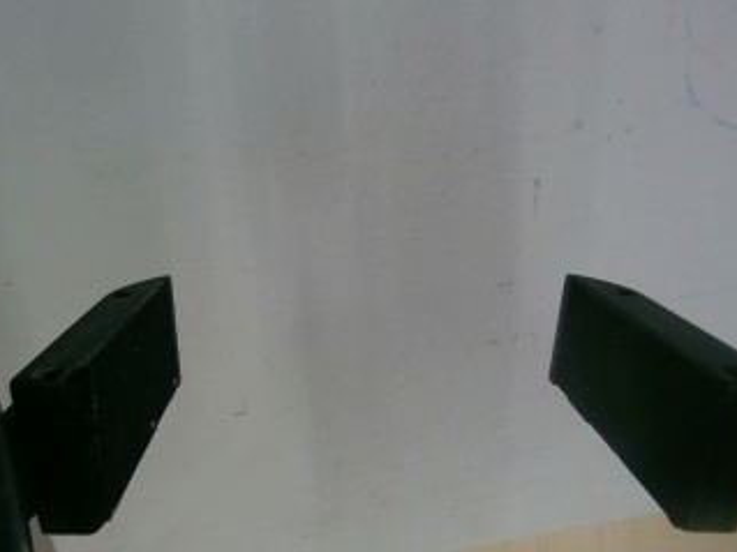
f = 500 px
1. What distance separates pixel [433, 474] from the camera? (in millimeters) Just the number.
248
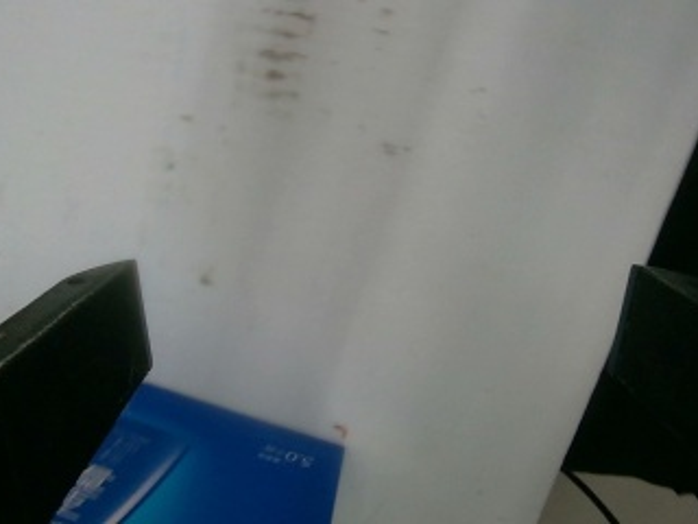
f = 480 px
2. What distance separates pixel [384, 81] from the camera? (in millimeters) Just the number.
275
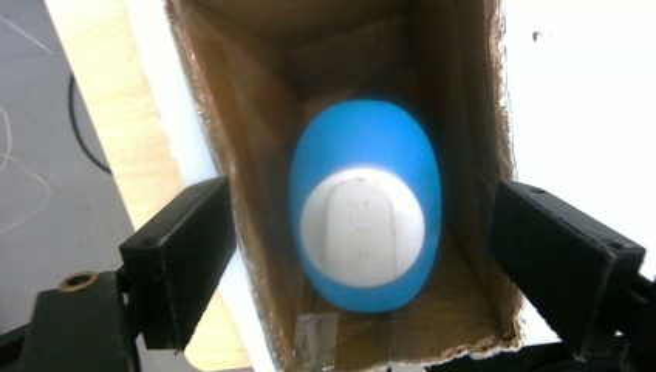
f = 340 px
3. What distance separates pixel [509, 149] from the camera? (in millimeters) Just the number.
106
